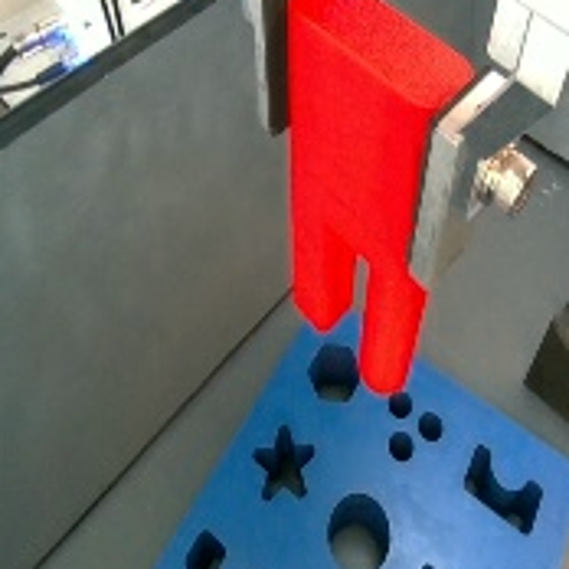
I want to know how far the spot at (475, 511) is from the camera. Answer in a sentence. The distance between the camera and the spot at (475, 511) comes out to 13.8 inches.
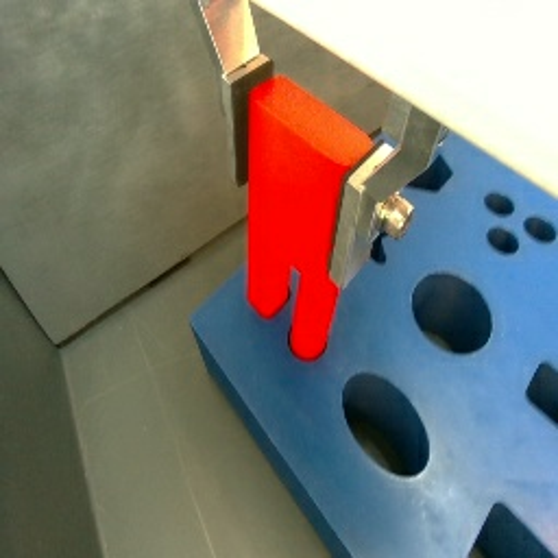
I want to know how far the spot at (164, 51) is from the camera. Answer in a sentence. The distance between the camera and the spot at (164, 51) comes out to 10.8 inches.
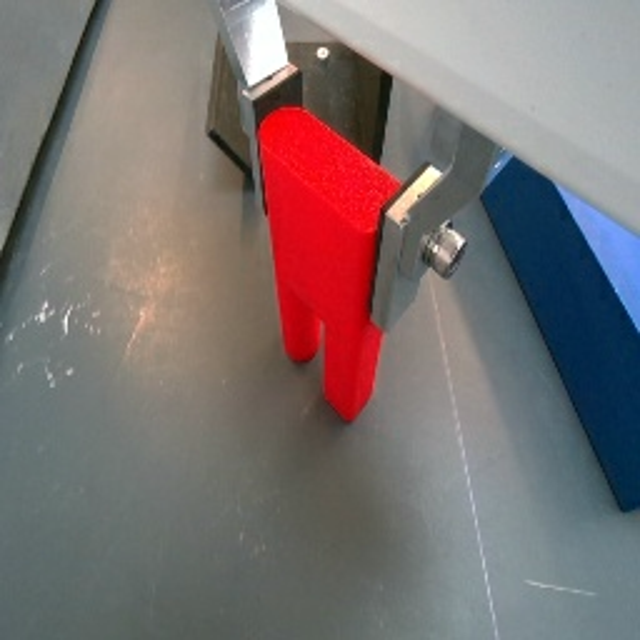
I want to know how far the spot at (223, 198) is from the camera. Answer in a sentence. The distance between the camera and the spot at (223, 198) comes out to 10.0 inches.
